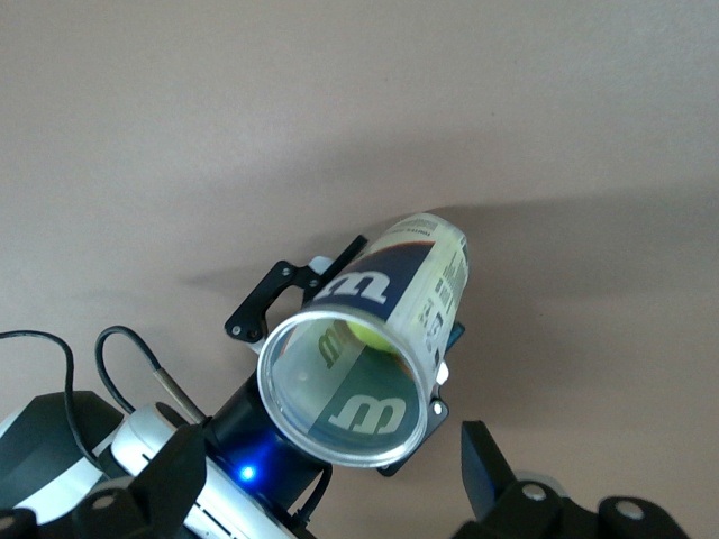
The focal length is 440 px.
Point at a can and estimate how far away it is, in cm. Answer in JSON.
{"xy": [348, 370], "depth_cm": 23.1}
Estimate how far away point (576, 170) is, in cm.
30.9
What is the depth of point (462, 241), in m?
0.323
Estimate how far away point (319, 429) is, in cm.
20.4
